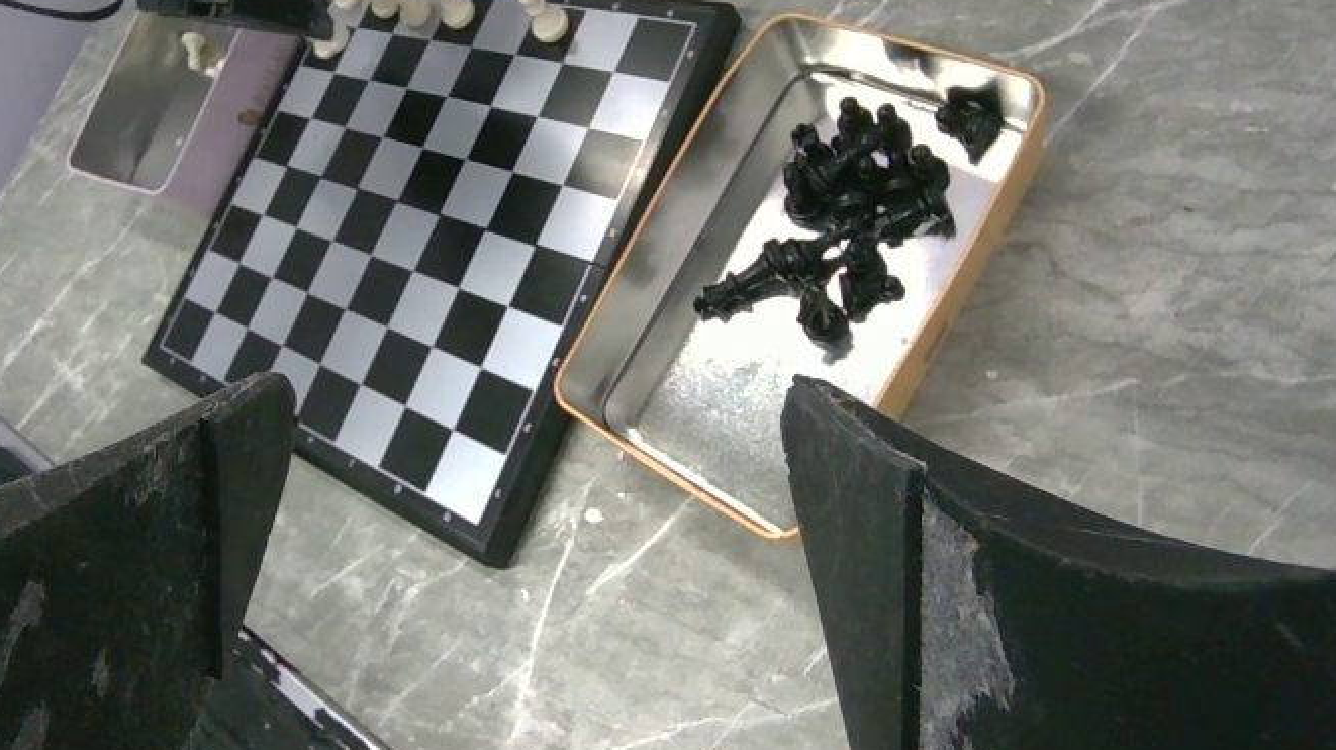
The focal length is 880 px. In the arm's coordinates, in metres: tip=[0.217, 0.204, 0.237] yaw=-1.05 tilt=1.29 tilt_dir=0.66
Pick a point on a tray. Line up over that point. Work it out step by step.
Tray: pixel (676, 383)
Where the gripper would land: (815, 539)
Gap right in the picture ≈ -0.053 m
Gap up in the picture ≈ 0.070 m
Picture right, in the arm's axes = (cos(yaw), sin(yaw)) = (cos(-1.05), sin(-1.05)) = (0.498, -0.867)
Picture up, in the arm's axes = (-sin(yaw), cos(yaw)) = (0.867, 0.498)
Move = gap right × picture right + gap up × picture up = -0.053 × (0.498, -0.867) + 0.070 × (0.867, 0.498) = (0.034, 0.081) m
Goal = tip + move = (0.217, 0.204) + (0.034, 0.081) = (0.251, 0.285) m
Distance to move = √(0.034² + 0.081²) = 0.088 m
Lined up to begin with (within 0.02 m)? 0.088 ≥ 0.02, so no
